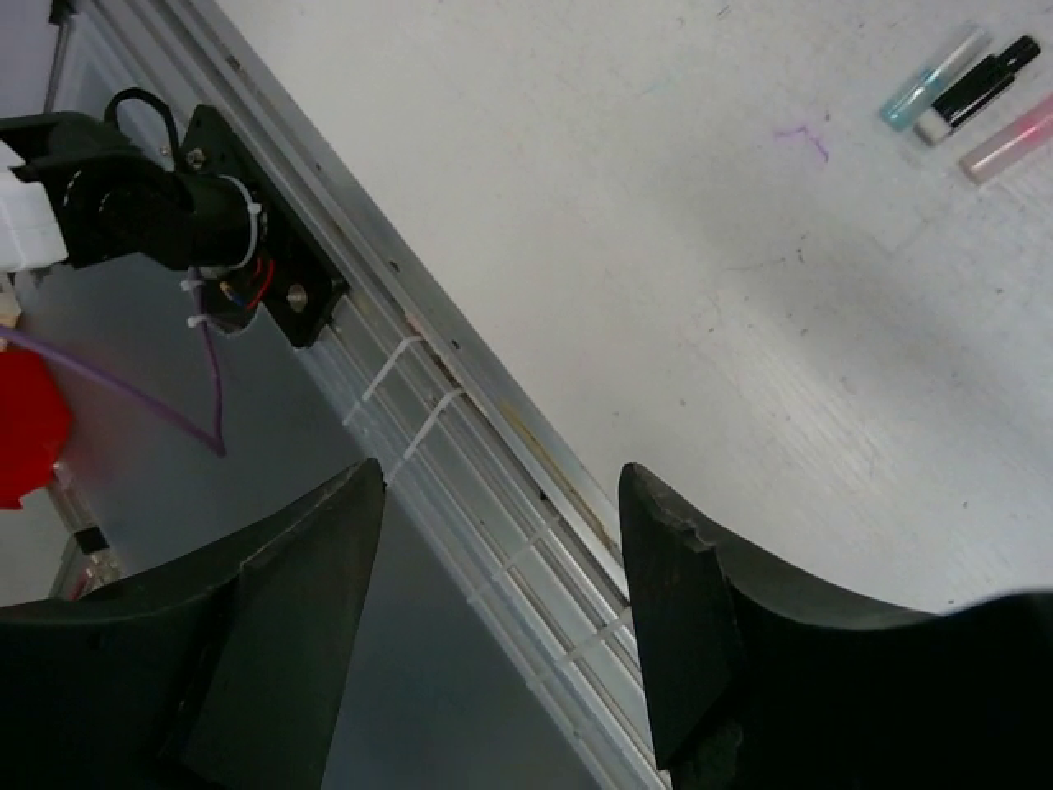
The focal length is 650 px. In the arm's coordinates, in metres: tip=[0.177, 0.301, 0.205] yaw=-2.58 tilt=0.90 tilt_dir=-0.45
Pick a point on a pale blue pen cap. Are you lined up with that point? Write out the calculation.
Pale blue pen cap: pixel (971, 40)
Going straight down, the gripper lands at: (737, 387)
Gap right in the picture: about 0.080 m
Gap up in the picture: about 0.137 m
Picture right, in the arm's axes = (cos(yaw), sin(yaw)) = (cos(-2.58), sin(-2.58)) = (-0.846, -0.533)
Picture up, in the arm's axes = (-sin(yaw), cos(yaw)) = (0.533, -0.846)
Move = gap right * picture right + gap up * picture up = 0.080 * (-0.846, -0.533) + 0.137 * (0.533, -0.846) = (0.005, -0.159) m
Goal = tip + move = (0.177, 0.301) + (0.005, -0.159) = (0.182, 0.142) m
Distance to move = sqrt(0.005^2 + (-0.159)^2) = 0.159 m
Lined up (within 0.02 m)? 0.159 >= 0.02, so no
